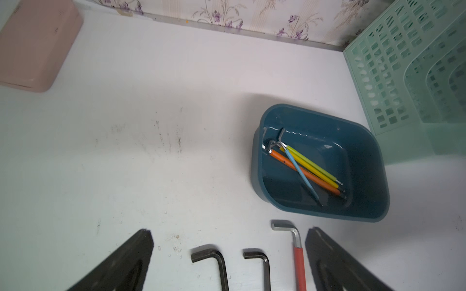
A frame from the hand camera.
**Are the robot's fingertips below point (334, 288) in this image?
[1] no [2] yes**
1

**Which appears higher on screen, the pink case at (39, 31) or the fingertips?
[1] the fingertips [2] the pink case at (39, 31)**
2

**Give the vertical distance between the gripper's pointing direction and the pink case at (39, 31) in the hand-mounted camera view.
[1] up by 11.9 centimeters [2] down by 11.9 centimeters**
1

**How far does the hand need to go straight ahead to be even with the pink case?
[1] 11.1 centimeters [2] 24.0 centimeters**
2

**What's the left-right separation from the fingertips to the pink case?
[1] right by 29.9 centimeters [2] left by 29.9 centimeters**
2

